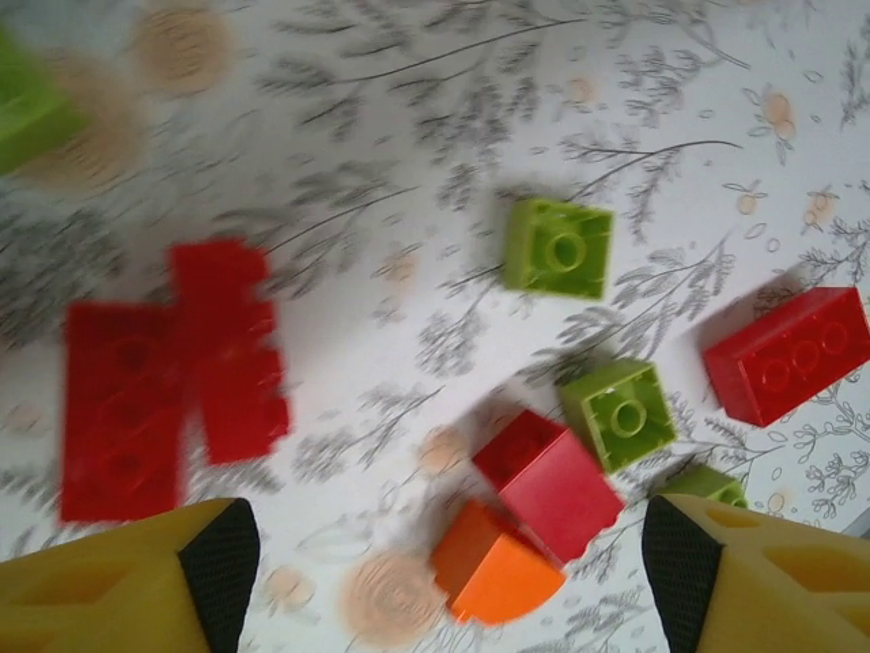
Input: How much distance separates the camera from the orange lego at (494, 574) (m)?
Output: 0.17 metres.
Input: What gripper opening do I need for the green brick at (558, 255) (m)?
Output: 0.04 metres.
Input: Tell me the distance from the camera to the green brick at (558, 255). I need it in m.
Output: 0.18 metres.
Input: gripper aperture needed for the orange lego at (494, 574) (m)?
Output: 0.04 metres.
